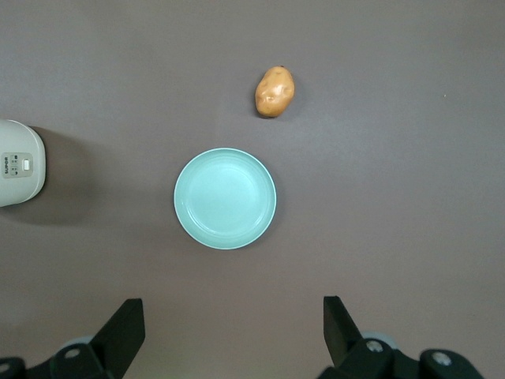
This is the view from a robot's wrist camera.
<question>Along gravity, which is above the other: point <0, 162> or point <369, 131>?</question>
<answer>Point <0, 162></answer>
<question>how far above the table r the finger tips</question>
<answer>~46 centimetres</answer>
